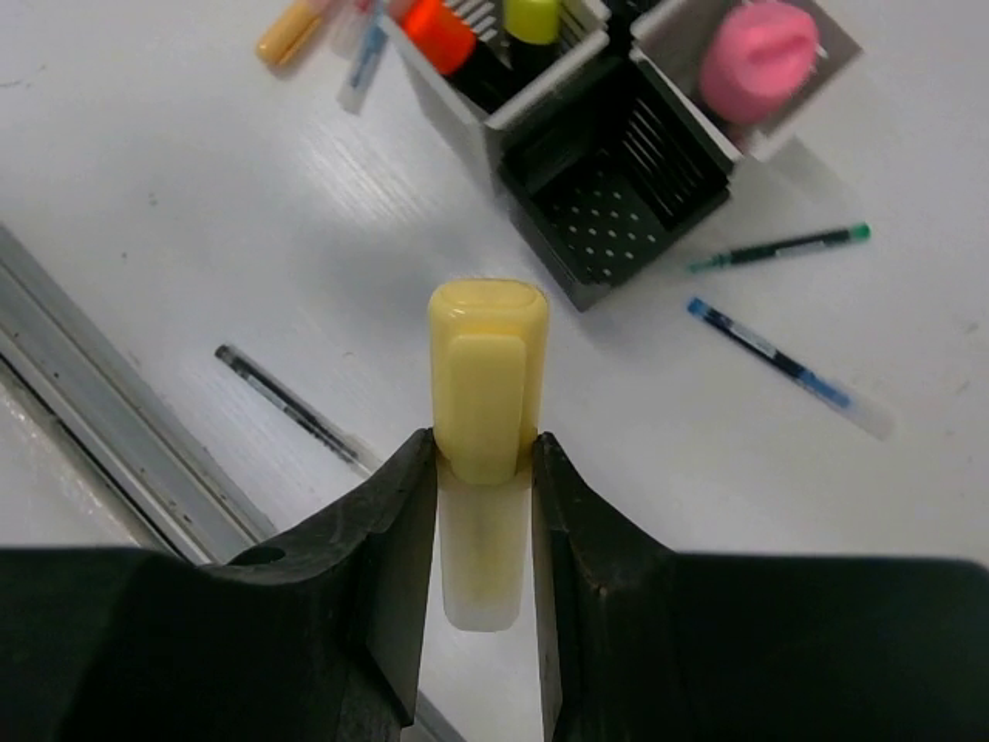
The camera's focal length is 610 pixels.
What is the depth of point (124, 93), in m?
0.394
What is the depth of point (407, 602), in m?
0.100
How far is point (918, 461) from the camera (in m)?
0.365
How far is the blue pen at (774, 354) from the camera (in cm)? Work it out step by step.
True span ≈ 14.5 cm
Edges: (693, 300), (891, 432)
Span in the image = √((891 - 693)² + (432 - 300)²) = 238 px
Depth = focal length × true span / span in the image = 610 × 14.5 / 238 = 37.2 cm
